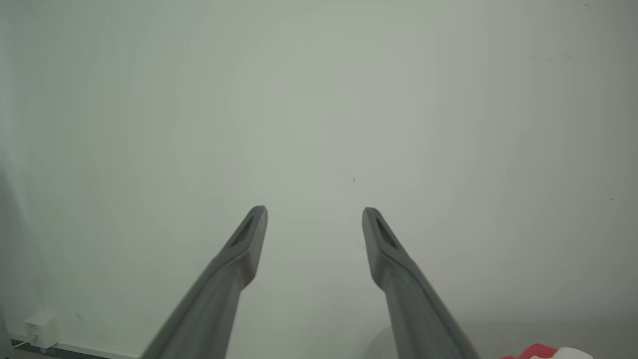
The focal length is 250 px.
[INFO] the spot at (455, 41) depth from viewpoint: 47.8 centimeters
[INFO] distance from the spot at (75, 59) to the spot at (533, 238): 120.9 centimeters
[INFO] real distance the spot at (118, 14) to the spot at (565, 50): 100.1 centimeters
